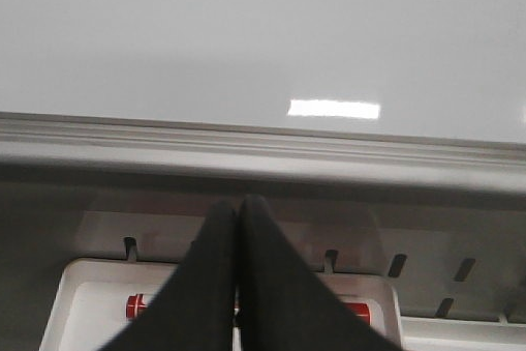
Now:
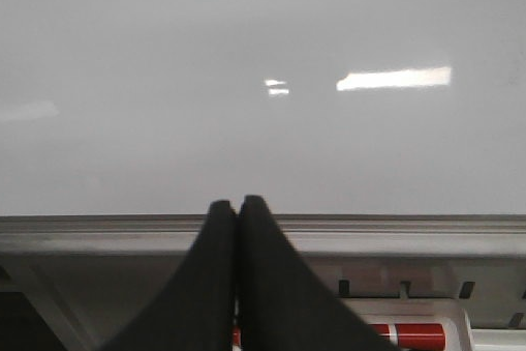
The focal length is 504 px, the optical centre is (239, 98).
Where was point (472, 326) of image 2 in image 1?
[401, 312]
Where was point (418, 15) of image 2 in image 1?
out of view
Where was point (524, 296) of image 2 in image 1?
[457, 277]
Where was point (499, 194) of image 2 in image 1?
[453, 114]
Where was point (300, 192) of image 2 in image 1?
[224, 98]
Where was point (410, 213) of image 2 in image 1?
[351, 132]
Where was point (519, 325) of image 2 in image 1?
[447, 315]
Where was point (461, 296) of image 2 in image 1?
[390, 274]
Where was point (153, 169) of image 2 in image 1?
[42, 56]
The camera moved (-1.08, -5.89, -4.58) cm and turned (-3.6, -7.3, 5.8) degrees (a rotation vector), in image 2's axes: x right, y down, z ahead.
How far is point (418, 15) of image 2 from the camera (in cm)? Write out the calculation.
Same point in image 1: out of view, so can't triangulate
Depth by eye ≈ 23.2 cm
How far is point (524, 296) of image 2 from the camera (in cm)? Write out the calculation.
Same point in image 1: (457, 277)
Lens distortion: small
Corrected for the turn = (457, 277) rotated by (3.6, 7.3, -5.8) degrees = (550, 226)
Shift in y = 226 − 296 = -70 px
Pixels from centre = 226 − 98 = 128 px
Depth = (focal length × move down − pixels from centre × move ahead) / shift = (504 × (-5.89) − 128 × (-4.58)) / (-70) = (-2968.56 − (-586.24)) / (-70) = -2382.32 / (-70) = 34.0 cm
